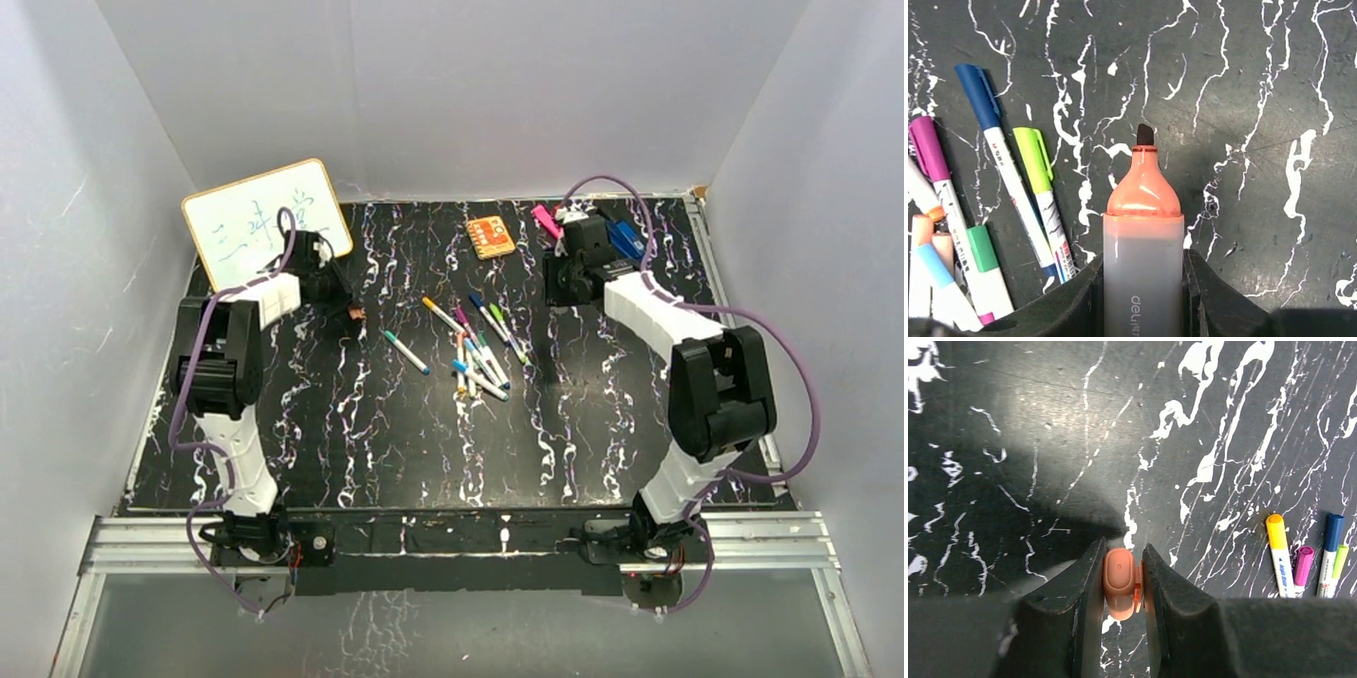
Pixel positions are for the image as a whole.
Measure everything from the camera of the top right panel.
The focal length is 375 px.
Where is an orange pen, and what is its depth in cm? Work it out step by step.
Location: (1141, 296)
Edge pixels: (1103, 281), (1180, 281)
Size in the image = 1180 - 1103 = 77 px
True size ≈ 2.5 cm
Distance from the camera = focal length · true size / size in the image = 375 · 2.5 / 77 = 12.2 cm
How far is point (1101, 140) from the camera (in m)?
0.230
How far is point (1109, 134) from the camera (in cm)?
22.9
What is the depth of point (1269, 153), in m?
0.220
